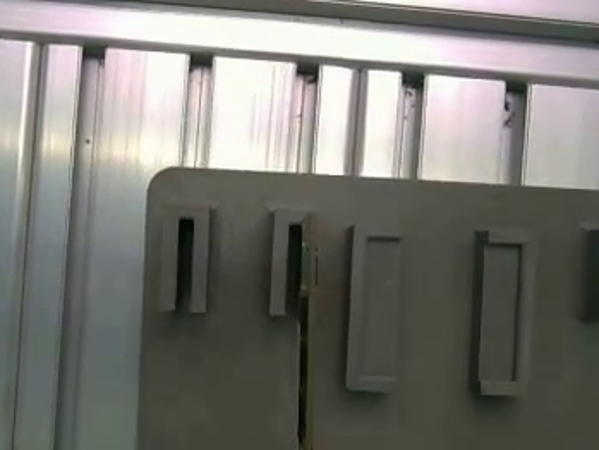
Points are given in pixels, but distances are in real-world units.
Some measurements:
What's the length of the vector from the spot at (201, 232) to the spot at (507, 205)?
11.2 centimetres.

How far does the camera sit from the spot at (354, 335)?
23.5 centimetres.

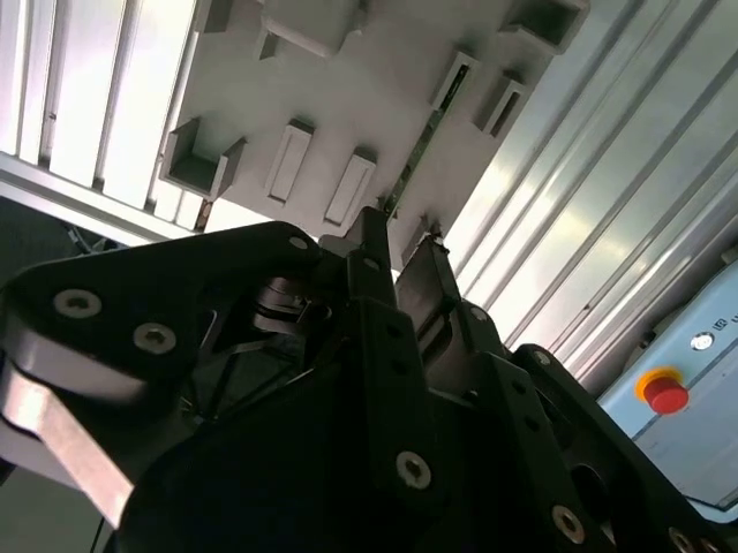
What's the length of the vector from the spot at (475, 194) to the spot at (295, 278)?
25.9 centimetres.

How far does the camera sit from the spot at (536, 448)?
7.7 centimetres.

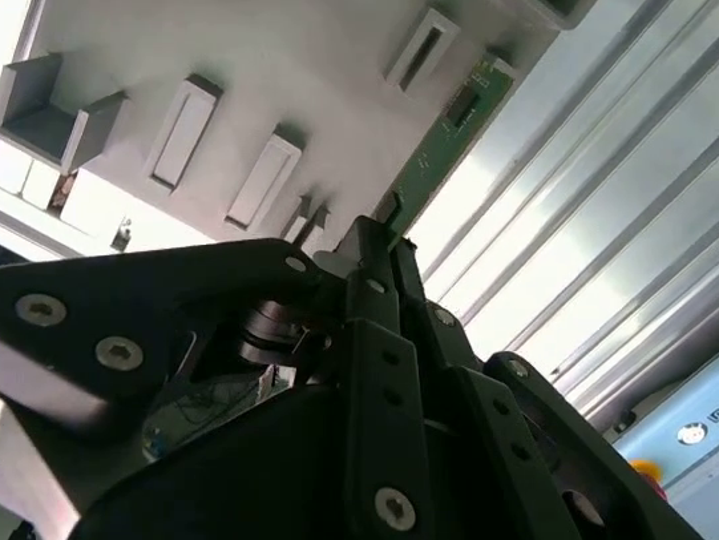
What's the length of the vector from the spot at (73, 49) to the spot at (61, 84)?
1.9 centimetres.

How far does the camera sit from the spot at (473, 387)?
9.5 centimetres.

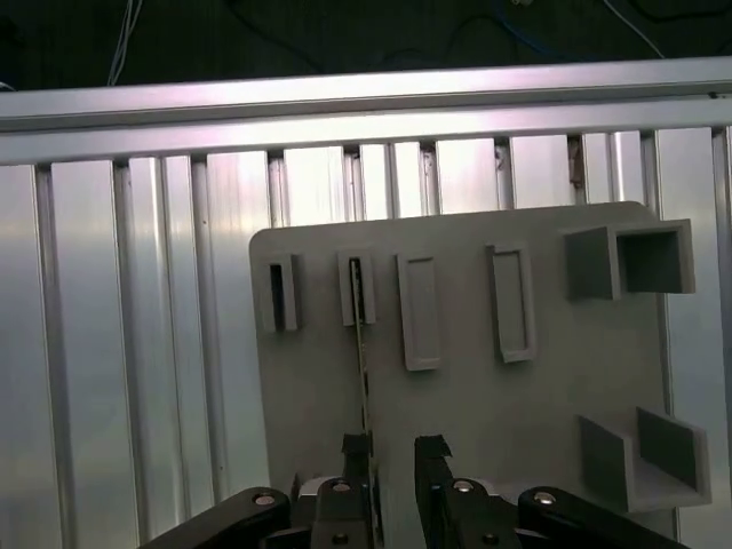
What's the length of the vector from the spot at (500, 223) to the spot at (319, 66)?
95.9 centimetres.

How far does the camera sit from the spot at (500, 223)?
22.9 centimetres.

